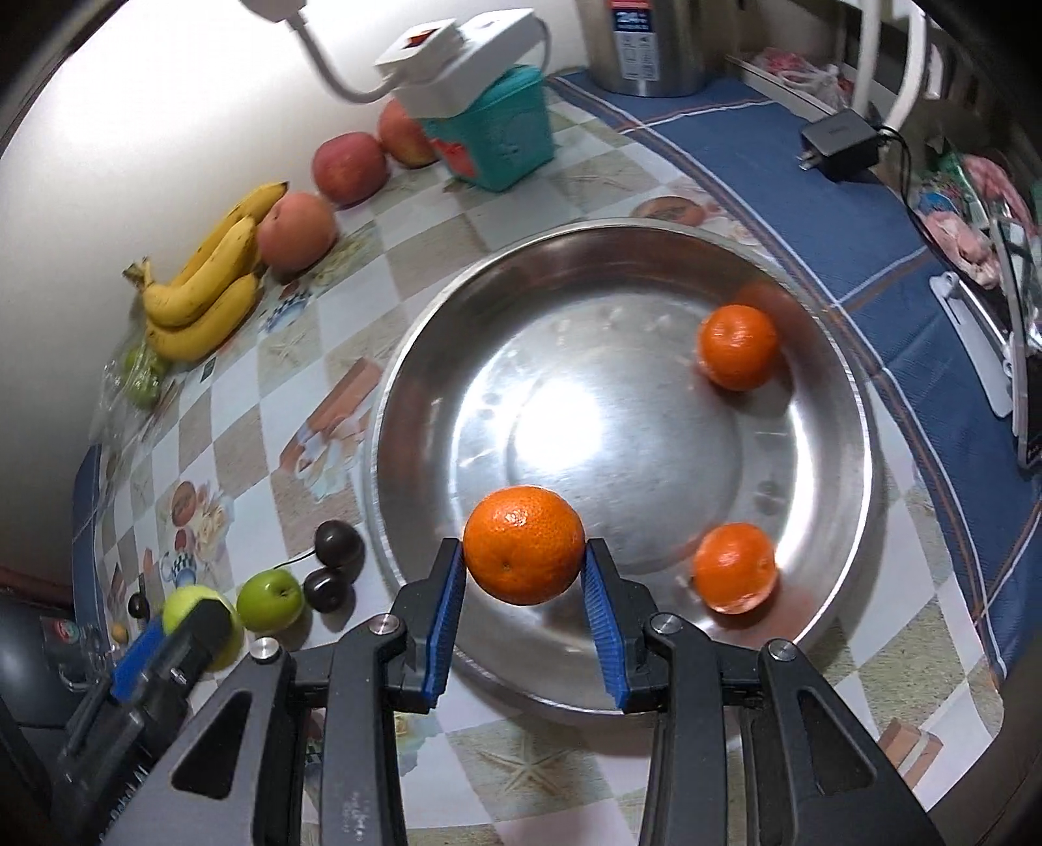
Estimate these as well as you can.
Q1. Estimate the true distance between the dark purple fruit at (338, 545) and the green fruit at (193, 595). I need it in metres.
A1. 0.084 metres

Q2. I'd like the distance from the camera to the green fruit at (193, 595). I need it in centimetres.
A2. 11.1 centimetres

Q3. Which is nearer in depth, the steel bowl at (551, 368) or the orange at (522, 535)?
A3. the orange

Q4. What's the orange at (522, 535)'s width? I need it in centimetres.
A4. 3.6 centimetres

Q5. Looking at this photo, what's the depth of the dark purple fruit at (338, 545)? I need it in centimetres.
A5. 18.6 centimetres

